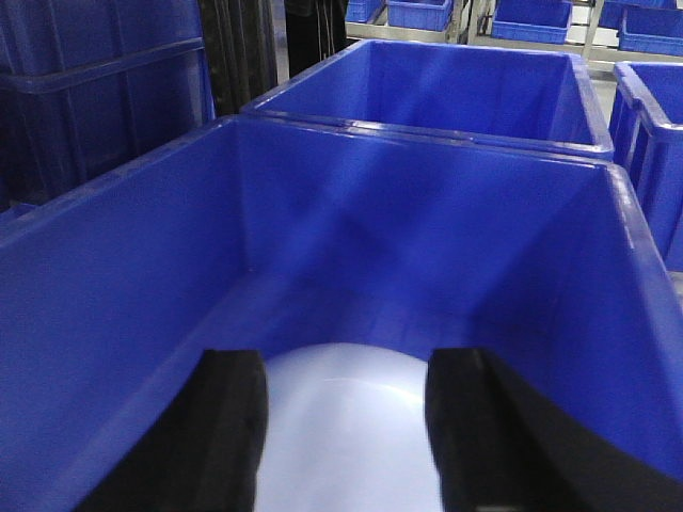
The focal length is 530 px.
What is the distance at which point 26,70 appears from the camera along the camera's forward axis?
1.837ft

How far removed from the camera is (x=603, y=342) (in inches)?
12.51

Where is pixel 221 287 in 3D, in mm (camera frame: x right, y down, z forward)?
(-119, 52, 521)

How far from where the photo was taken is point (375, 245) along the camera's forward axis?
20.04 inches

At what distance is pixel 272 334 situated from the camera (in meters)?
0.48

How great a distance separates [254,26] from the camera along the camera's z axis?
2.452 ft

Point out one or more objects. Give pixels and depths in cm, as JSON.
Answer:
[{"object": "deep blue bin", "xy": [427, 245], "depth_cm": 49.2}, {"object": "plain white plate", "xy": [342, 427], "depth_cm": 35.7}]

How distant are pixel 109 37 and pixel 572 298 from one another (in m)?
0.59

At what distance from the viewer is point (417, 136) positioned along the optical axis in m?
0.46

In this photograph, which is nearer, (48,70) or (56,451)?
(56,451)

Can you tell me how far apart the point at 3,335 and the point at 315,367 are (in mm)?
205

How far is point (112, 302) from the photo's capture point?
371 mm

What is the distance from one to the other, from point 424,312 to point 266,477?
238 millimetres

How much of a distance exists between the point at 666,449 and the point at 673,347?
4.8 cm

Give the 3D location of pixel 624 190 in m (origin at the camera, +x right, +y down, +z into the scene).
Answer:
(0.206, -0.033, 0.384)

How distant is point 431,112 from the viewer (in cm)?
95.7

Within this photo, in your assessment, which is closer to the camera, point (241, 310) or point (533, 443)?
point (533, 443)

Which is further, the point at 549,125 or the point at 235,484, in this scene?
the point at 549,125
